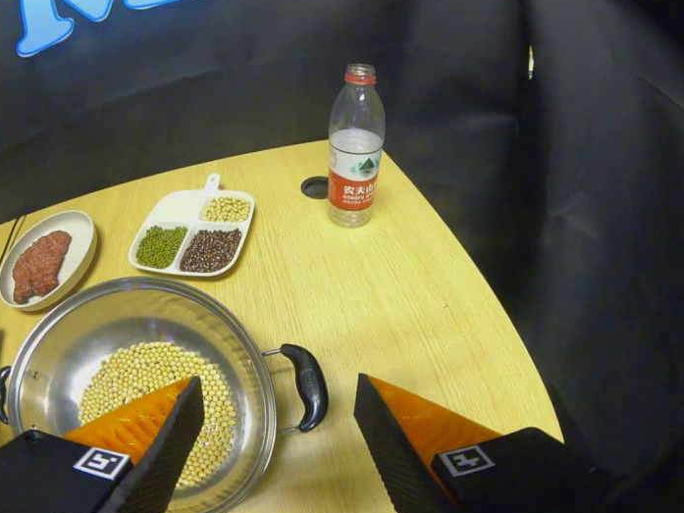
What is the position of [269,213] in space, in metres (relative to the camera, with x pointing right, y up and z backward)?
(-0.101, 0.070, -0.432)

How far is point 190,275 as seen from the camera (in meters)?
0.335

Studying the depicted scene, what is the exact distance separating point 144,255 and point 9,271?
0.285 m

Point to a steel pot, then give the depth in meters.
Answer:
(110, 333), 0.262 meters

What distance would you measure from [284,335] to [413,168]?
0.561 meters

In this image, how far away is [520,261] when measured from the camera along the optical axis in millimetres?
677

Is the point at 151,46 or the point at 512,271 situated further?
the point at 512,271

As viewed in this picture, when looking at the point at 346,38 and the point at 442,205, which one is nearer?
the point at 346,38

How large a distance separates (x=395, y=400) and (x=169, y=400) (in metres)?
0.094

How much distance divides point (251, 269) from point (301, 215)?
11.9cm

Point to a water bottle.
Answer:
[355,147]

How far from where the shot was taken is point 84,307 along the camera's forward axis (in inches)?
9.49

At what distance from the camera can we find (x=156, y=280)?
0.271 meters

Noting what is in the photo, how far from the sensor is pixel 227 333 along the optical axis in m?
0.248

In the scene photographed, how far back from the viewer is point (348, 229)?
41.3 centimetres

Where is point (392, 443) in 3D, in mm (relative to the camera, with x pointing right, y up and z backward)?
(22, -75, -94)

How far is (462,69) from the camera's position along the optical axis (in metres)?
0.527

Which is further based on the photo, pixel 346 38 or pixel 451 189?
pixel 451 189

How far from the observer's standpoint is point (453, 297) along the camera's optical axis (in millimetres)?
343
